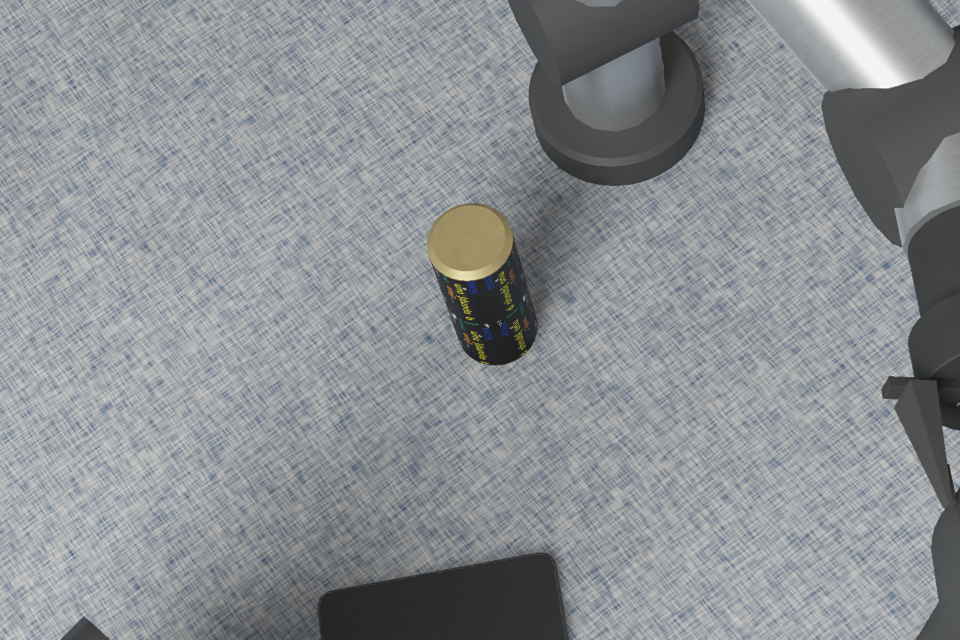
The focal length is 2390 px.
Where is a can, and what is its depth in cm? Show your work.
Position in the image: (483, 283)
Endpoints: (443, 297), (523, 271)
Apparent size = sqrt((523 - 443)^2 + (297 - 271)^2) = 84 px
Actual size ≈ 5.2 cm
Depth = focal length * actual size / apparent size = 2390 * 5.2 / 84 = 148.0 cm
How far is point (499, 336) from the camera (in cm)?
151.8
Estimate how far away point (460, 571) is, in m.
1.495
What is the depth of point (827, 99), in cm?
122.5
